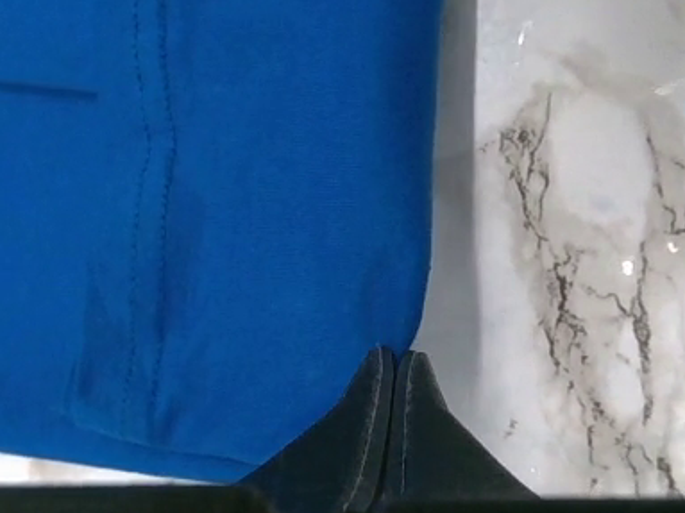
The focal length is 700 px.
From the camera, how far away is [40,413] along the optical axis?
0.216 metres

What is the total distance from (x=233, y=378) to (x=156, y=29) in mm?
97

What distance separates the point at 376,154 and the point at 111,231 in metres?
0.081

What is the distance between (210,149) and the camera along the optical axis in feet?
0.642

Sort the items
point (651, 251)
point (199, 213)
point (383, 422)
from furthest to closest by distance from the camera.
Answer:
point (199, 213) > point (651, 251) > point (383, 422)

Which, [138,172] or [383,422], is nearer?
[383,422]

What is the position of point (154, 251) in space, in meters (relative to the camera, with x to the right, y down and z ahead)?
(-0.052, -0.001, 0.202)

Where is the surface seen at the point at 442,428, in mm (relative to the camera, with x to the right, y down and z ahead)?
(14, 25, 99)

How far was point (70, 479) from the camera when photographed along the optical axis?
0.224 m

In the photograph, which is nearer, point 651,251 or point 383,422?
point 383,422

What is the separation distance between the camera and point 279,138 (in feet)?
0.617

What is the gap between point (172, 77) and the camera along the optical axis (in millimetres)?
199

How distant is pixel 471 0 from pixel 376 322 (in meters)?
0.089

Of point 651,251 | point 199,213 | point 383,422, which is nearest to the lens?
point 383,422

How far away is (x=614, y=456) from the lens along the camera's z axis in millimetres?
179

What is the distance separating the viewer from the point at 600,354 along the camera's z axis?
0.589ft

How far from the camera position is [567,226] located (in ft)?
0.593

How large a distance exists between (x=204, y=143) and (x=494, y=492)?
0.143m

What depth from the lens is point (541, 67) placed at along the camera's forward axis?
18.1cm

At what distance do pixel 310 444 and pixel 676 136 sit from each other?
13.2cm

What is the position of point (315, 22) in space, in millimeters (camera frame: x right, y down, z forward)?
(-6, -60, 184)

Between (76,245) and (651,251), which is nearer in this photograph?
(651,251)

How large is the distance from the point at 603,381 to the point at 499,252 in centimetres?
4.4
